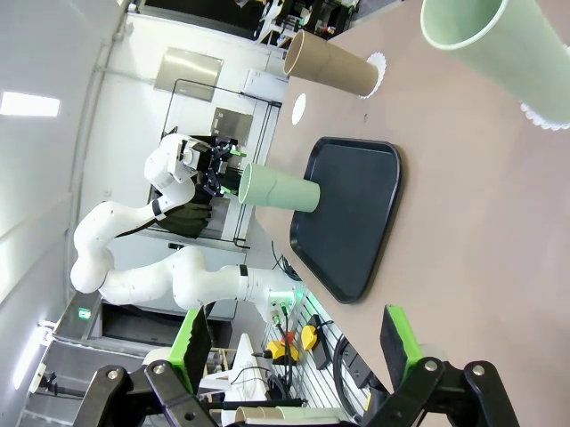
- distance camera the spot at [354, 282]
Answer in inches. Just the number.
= 19.8
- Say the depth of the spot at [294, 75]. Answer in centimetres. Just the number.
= 51.5
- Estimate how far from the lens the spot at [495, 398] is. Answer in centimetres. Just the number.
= 7.4
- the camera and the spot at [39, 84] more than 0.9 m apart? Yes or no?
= yes
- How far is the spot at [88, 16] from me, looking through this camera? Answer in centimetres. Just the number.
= 245.1
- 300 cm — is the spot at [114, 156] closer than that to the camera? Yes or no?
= no
